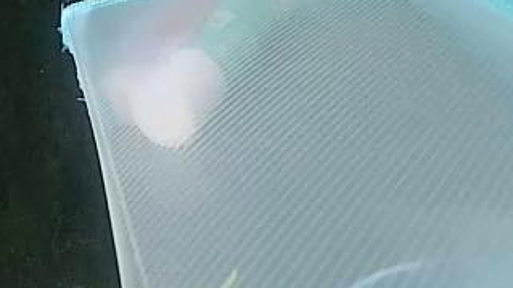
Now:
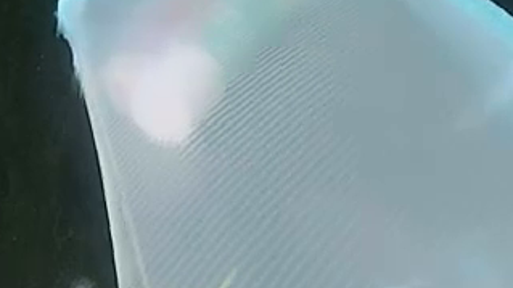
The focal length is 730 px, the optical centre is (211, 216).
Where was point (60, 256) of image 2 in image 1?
[58, 268]
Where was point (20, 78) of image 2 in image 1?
[19, 93]
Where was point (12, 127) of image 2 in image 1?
[11, 141]
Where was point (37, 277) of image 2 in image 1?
out of view
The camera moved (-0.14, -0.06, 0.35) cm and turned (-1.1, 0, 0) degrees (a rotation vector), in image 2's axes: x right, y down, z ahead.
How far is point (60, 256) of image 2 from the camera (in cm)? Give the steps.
Same point in image 1: (58, 268)
Lens distortion: small
Without the rotation = (58, 268) rotated by (1.1, 0, 0) degrees = (58, 254)
Shift in x = 58 − 60 = -2 px, too small to triangulate
Depth by eye ≈ 26.0 cm
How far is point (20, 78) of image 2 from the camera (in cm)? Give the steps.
Same point in image 1: (19, 93)
Lens distortion: small
Without the rotation = (19, 93) rotated by (1.1, 0, 0) degrees = (18, 79)
Shift in x = 18 − 20 = -2 px, too small to triangulate
Depth by eye ≈ 26.2 cm
